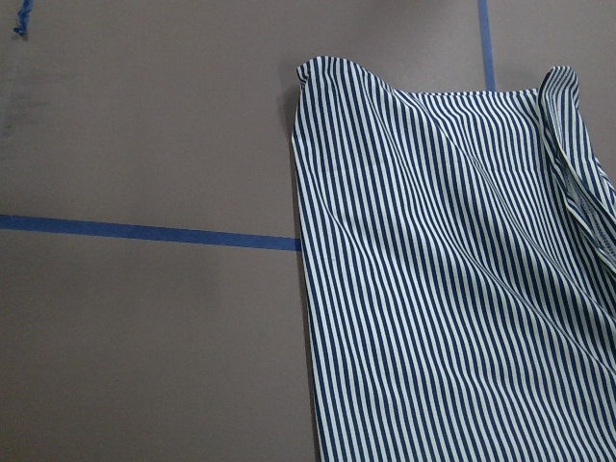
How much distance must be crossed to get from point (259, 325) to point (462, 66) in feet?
0.97

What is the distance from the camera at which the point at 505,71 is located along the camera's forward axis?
41.8 centimetres

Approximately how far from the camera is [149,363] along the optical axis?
299mm

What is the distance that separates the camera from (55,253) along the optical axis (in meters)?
0.31

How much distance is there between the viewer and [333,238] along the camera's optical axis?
34.2 cm

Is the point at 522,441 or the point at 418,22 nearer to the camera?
the point at 522,441

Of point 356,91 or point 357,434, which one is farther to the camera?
point 356,91

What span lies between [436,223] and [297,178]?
11.7cm

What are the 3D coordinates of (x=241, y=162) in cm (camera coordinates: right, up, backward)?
(-5.2, 5.6, -34.8)

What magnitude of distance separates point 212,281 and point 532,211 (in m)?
0.27

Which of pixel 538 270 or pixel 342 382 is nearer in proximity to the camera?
pixel 342 382

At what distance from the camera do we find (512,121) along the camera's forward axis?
397 mm

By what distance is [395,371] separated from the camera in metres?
0.32

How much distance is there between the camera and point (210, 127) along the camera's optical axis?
0.35 m

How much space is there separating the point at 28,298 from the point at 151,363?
92 millimetres

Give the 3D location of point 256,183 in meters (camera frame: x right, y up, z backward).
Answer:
(-0.040, 0.039, -0.345)

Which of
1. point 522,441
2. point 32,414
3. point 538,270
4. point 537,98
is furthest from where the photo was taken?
point 537,98

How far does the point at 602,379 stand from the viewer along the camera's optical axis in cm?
34.2

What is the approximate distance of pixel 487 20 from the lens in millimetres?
430

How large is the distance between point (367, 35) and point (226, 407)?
13.00 inches

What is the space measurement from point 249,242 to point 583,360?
0.892ft

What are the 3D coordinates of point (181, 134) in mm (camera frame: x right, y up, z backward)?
(-98, 77, -345)

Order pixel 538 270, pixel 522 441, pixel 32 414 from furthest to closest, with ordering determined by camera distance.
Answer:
pixel 538 270
pixel 522 441
pixel 32 414
